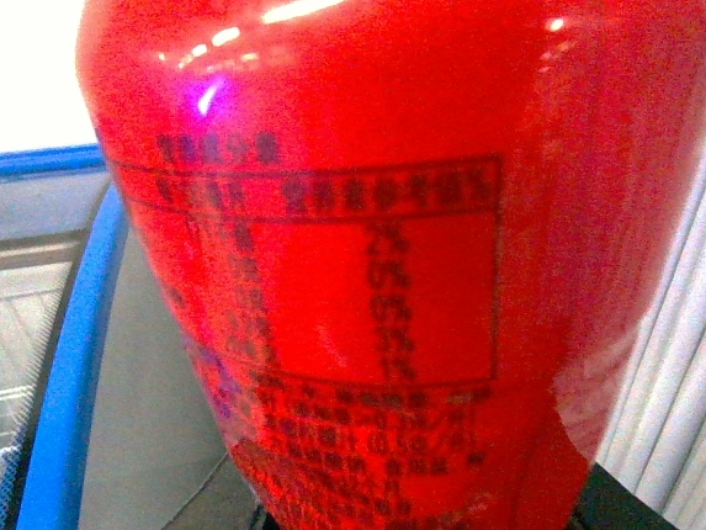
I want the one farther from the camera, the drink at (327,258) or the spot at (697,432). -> the spot at (697,432)
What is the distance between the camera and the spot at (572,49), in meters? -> 0.044 m
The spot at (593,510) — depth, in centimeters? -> 6.6 cm
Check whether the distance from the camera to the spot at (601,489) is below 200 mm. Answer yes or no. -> yes
